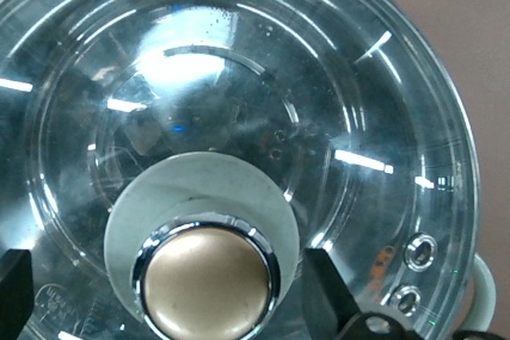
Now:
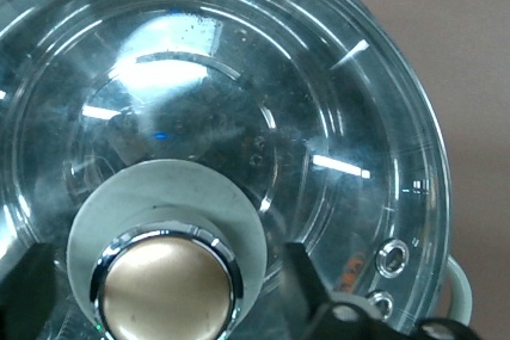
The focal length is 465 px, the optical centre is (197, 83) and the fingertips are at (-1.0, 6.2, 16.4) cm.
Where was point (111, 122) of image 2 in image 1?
[133, 114]
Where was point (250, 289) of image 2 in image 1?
[284, 279]
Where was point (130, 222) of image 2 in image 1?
[168, 213]
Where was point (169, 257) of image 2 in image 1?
[210, 247]
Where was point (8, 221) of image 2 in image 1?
[34, 210]
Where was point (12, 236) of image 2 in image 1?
[37, 225]
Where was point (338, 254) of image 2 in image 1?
[365, 247]
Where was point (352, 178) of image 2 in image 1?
[376, 173]
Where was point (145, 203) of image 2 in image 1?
[181, 195]
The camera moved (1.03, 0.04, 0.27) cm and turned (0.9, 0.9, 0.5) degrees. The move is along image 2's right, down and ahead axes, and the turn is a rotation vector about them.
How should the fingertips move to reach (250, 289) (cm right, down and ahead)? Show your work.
Same point in image 1: (284, 279)
Lens distortion: small
Corrected for the turn = (284, 279) rotated by (-0.9, -0.9, -0.5) degrees = (279, 286)
Shift in x = 279 - 250 = 29 px
Pixels from centre = 279 - 197 = 82 px
Depth = (focal length · move right - pixels from centre · move ahead) / shift = (465 · 1.03 - 82 · 0.27) / 29 = (478.95 - 22.14) / 29 = 456.81 / 29 = 15.8 cm
Right of the camera = (x - centre x) · depth / focal length = (250 - 197) · 15.8 / 465 = 1.8 cm
Down from the camera = (y - centre y) · depth / focal length = (289 - 83) · 15.8 / 465 = 7.0 cm
Offset = (right, down, depth) - fingertips = (1.8, 7.0, 15.8) - (-1.0, 6.2, 16.4) = (2.8, 0.8, -0.6) cm
Between the fingers? maybe
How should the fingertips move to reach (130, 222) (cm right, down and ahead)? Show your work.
Same point in image 1: (168, 213)
Lens distortion: small
Corrected for the turn = (168, 213) rotated by (-0.9, -0.9, -0.5) degrees = (162, 221)
Shift in x = 162 - 130 = 32 px
Pixels from centre = 162 - 197 = -35 px
Depth = (focal length · move right - pixels from centre · move ahead) / shift = (465 · 1.03 - (-35) · 0.27) / 32 = (478.95 - (-9.45)) / 32 = 488.4 / 32 = 15.3 cm
Right of the camera = (x - centre x) · depth / focal length = (130 - 197) · 15.3 / 465 = -2.2 cm
Down from the camera = (y - centre y) · depth / focal length = (222 - 83) · 15.3 / 465 = 4.6 cm
Offset = (right, down, depth) - fingertips = (-2.2, 4.6, 15.3) - (-1.0, 6.2, 16.4) = (-1.2, -1.6, -1.1) cm
Between the fingers? maybe
